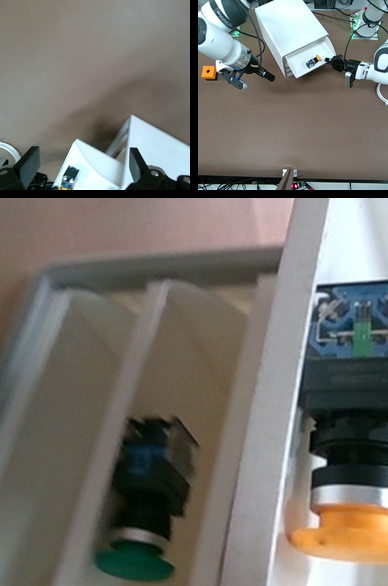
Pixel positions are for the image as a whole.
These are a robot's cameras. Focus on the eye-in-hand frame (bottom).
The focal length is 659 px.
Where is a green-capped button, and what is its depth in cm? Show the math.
Position in the image: (142, 505)
Edge pixels: (130, 580), (165, 418)
Size in pixels = √((165 − 130)² + (580 − 418)²) = 166 px
Physical size ≈ 8.3 cm
Depth = focal length × physical size ÷ size in pixels = 659 × 8.3 ÷ 166 = 33.0 cm
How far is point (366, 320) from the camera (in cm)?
22.6
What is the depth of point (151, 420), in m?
0.345
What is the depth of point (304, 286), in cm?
18.9
